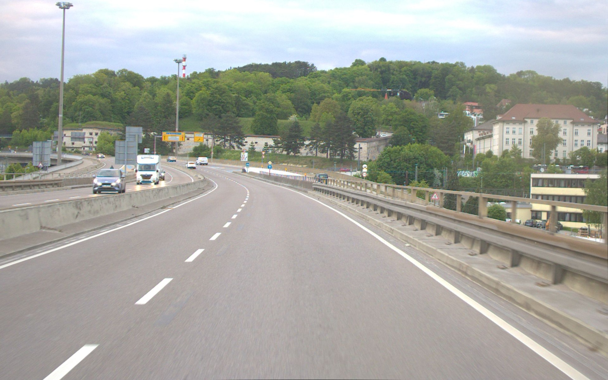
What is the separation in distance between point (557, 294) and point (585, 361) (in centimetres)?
337

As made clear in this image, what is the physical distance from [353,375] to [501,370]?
3.86 ft

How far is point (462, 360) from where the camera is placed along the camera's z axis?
8778 mm

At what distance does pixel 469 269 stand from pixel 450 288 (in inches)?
75.4

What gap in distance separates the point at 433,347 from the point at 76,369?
3171 millimetres

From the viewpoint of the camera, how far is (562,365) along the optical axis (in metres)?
8.58

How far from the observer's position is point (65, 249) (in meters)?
21.2

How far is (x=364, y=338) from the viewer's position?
9.95 meters

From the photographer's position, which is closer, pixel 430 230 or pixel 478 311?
pixel 478 311

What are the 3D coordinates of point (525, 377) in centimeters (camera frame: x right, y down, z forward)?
(166, 141, 804)

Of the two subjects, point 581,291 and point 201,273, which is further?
point 201,273

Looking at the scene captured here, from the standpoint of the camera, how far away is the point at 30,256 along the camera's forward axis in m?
19.4

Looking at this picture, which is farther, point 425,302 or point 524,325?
point 425,302

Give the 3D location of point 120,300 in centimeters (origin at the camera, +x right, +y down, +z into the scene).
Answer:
(-211, 133, 1261)

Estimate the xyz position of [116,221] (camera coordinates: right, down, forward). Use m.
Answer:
(-5.31, 1.00, 31.03)

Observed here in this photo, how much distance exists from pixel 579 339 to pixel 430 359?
174 centimetres

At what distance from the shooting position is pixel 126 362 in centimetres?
859

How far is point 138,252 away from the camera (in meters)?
20.3

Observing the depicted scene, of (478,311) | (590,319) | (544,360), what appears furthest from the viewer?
(478,311)

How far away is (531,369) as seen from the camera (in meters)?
8.42

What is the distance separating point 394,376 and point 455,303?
4.67m

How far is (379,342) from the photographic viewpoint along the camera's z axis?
9761mm

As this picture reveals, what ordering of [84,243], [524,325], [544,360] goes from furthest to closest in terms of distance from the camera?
[84,243], [524,325], [544,360]
